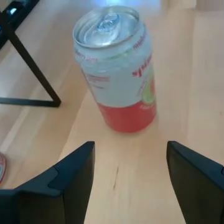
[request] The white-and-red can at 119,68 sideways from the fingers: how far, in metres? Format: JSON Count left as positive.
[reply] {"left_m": 0.005}
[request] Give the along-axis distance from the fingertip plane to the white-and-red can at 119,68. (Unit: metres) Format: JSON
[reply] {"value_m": 0.054}
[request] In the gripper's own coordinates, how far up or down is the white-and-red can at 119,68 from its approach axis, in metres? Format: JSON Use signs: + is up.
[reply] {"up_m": 0.036}
